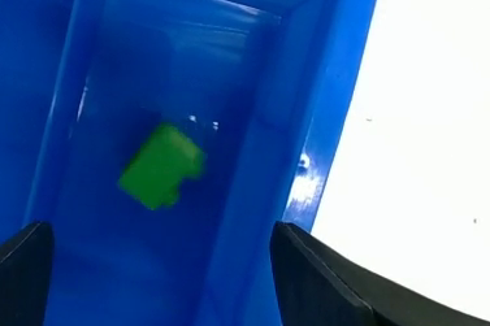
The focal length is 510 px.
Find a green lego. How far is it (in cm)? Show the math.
Position in the image: (168, 160)
Edge pixels: (140, 200), (188, 138)
Size in pixels = sqrt((188 - 140)**2 + (200 - 138)**2) = 78 px
Actual size ~ 3.2 cm
Distance = focal length * actual size / size in pixels = 510 * 3.2 / 78 = 20.9 cm
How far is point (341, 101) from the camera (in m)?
0.159
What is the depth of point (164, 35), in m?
0.231
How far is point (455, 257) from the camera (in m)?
0.249
